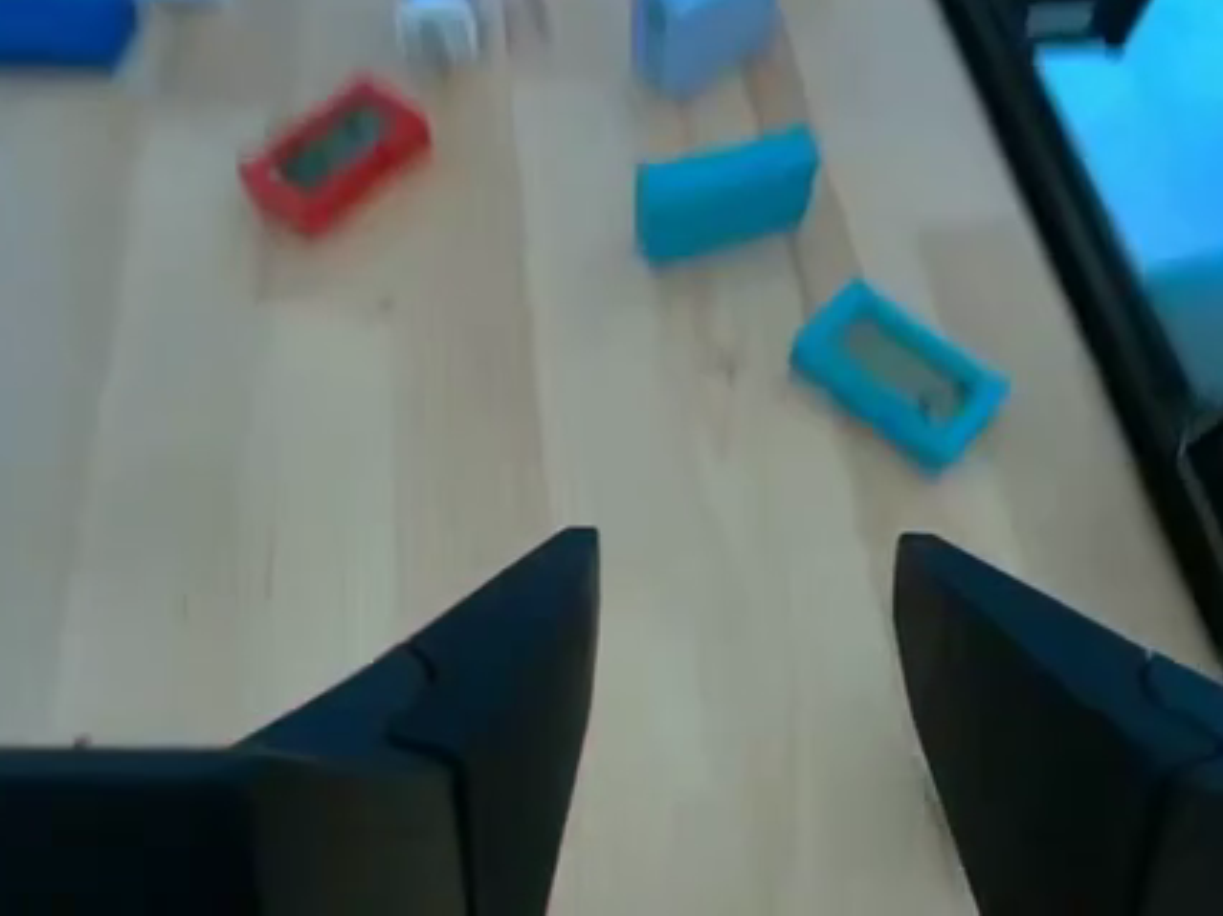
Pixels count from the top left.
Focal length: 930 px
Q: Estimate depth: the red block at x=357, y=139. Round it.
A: 34 cm
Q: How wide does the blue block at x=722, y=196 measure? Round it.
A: 3 cm
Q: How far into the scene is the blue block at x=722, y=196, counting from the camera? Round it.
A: 31 cm
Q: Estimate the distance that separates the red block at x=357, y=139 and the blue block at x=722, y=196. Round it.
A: 14 cm
